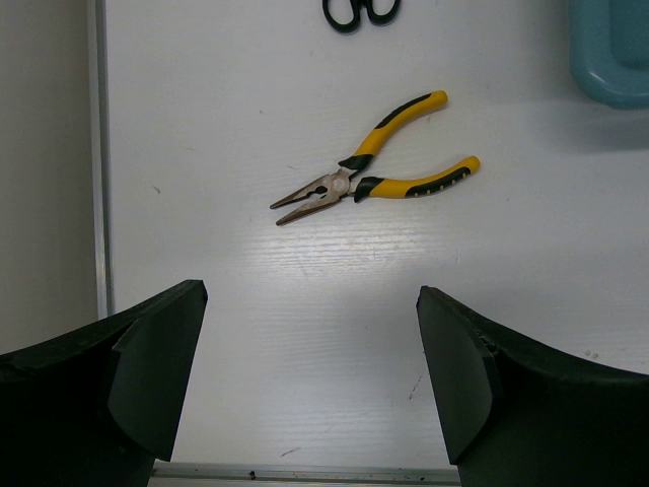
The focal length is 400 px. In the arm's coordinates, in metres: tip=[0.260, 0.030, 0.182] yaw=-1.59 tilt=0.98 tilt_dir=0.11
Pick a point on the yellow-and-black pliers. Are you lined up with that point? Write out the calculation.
Yellow-and-black pliers: at (335, 187)
Going straight down, the gripper lands at: (358, 286)
Offset right in the picture ≈ -0.017 m
Offset up in the picture ≈ 0.078 m
Picture right, in the arm's axes = (cos(yaw), sin(yaw)) = (cos(-1.59), sin(-1.59)) = (-0.019, -1.000)
Picture up, in the arm's axes = (-sin(yaw), cos(yaw)) = (1.000, -0.019)
Move = offset right · picture right + offset up · picture up = -0.017 · (-0.019, -1.000) + 0.078 · (1.000, -0.019) = (0.078, 0.016) m
Target = tip + move = (0.260, 0.030) + (0.078, 0.016) = (0.338, 0.046) m
Length of the move = √(0.078² + 0.016²) = 0.080 m
Lined up (within 0.02 m)? 0.080 ≥ 0.02, so no
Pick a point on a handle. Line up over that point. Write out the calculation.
Handle: at (370, 187)
Going straight down, the gripper lands at: (358, 286)
Offset right in the picture ≈ 0.012 m
Offset up in the picture ≈ 0.075 m
Picture right, in the arm's axes = (cos(yaw), sin(yaw)) = (cos(-1.59), sin(-1.59)) = (-0.019, -1.000)
Picture up, in the arm's axes = (-sin(yaw), cos(yaw)) = (1.000, -0.019)
Move = offset right · picture right + offset up · picture up = 0.012 · (-0.019, -1.000) + 0.075 · (1.000, -0.019) = (0.075, -0.013) m
Target = tip + move = (0.260, 0.030) + (0.075, -0.013) = (0.335, 0.017) m
Length of the move = √(0.075² + (-0.013)²) = 0.076 m
Already lined up (within 0.02 m)? 0.076 ≥ 0.02, so no
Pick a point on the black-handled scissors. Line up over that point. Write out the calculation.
Black-handled scissors: at (377, 19)
Going straight down, the gripper lands at: (358, 286)
Offset right in the picture ≈ 0.018 m
Offset up in the picture ≈ 0.213 m
Picture right, in the arm's axes = (cos(yaw), sin(yaw)) = (cos(-1.59), sin(-1.59)) = (-0.019, -1.000)
Picture up, in the arm's axes = (-sin(yaw), cos(yaw)) = (1.000, -0.019)
Move = offset right · picture right + offset up · picture up = 0.018 · (-0.019, -1.000) + 0.213 · (1.000, -0.019) = (0.213, -0.022) m
Target = tip + move = (0.260, 0.030) + (0.213, -0.022) = (0.473, 0.008) m
Length of the move = √(0.213² + (-0.022)²) = 0.214 m
Already lined up (within 0.02 m)? 0.214 ≥ 0.02, so no
